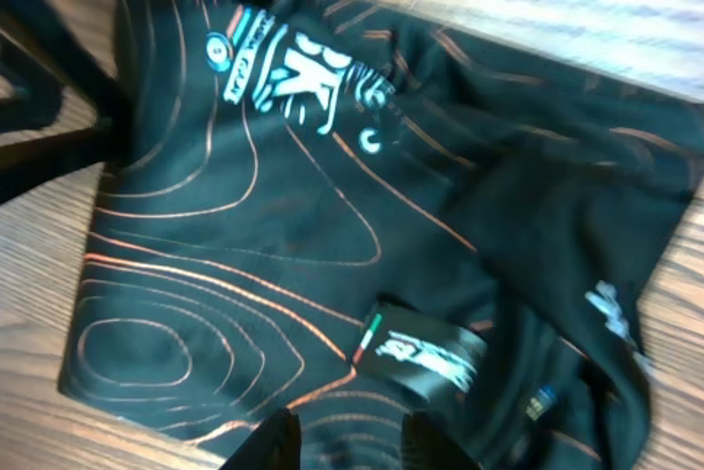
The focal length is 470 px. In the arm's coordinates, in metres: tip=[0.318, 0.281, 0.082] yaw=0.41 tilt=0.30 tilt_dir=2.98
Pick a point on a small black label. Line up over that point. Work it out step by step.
Small black label: at (421, 352)
Where the gripper would land: (409, 293)
Error right in the image ≈ 0.007 m
Error up in the image ≈ -0.022 m
Image right, in the arm's axes = (cos(yaw), sin(yaw)) = (cos(0.41), sin(0.41)) = (0.917, 0.399)
Image up, in the arm's axes = (-sin(yaw), cos(yaw)) = (-0.399, 0.917)
Move = error right × image right + error up × image up = 0.007 × (0.917, 0.399) + (-0.022) × (-0.399, 0.917) = (0.015, -0.017) m
Target = tip + move = (0.318, 0.281) + (0.015, -0.017) = (0.333, 0.264) m
Length of the move = √(0.015² + (-0.017)²) = 0.023 m
Already lined up (within 0.02 m)? 0.023 ≥ 0.02, so no
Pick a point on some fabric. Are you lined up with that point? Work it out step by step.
Fabric: at (384, 159)
Where the gripper would land: (409, 293)
Error right in the image ≈ -0.011 m
Error up in the image ≈ 0.048 m
Image right, in the arm's axes = (cos(yaw), sin(yaw)) = (cos(0.41), sin(0.41)) = (0.917, 0.399)
Image up, in the arm's axes = (-sin(yaw), cos(yaw)) = (-0.399, 0.917)
Move = error right × image right + error up × image up = -0.011 × (0.917, 0.399) + 0.048 × (-0.399, 0.917) = (-0.029, 0.040) m
Target = tip + move = (0.318, 0.281) + (-0.029, 0.040) = (0.289, 0.321) m
Length of the move = √((-0.029)² + 0.040²) = 0.049 m
Lined up (within 0.02 m)? 0.049 ≥ 0.02, so no
